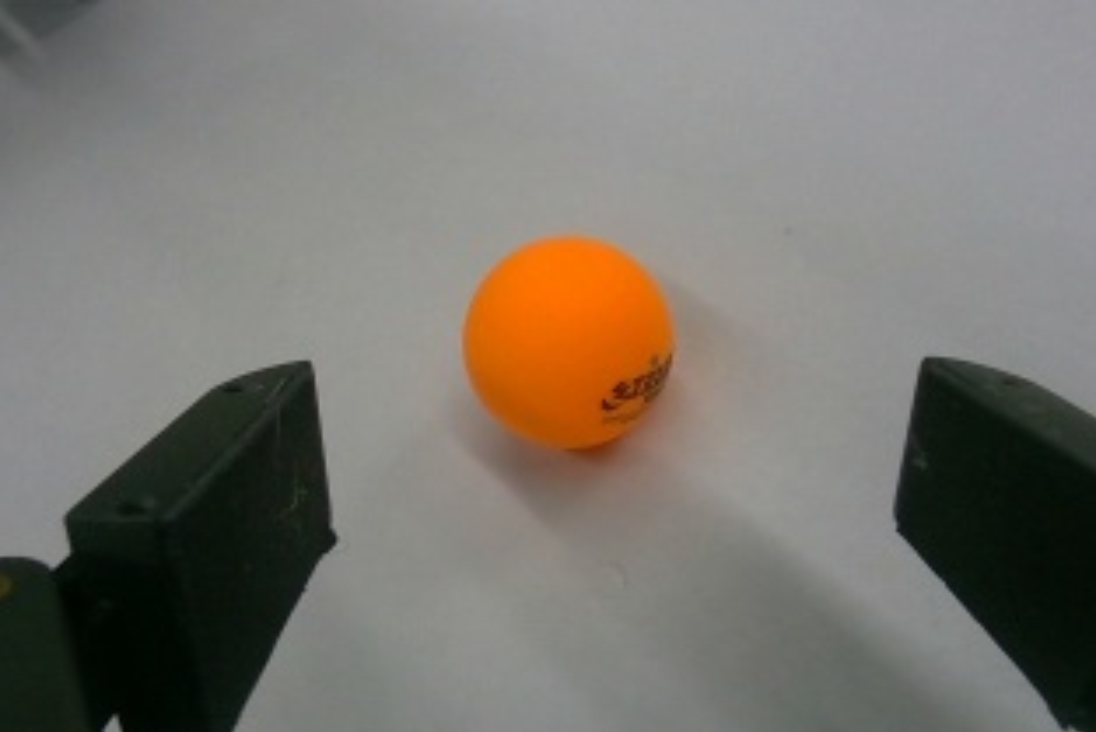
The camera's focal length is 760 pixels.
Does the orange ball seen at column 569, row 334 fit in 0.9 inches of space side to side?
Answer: No.
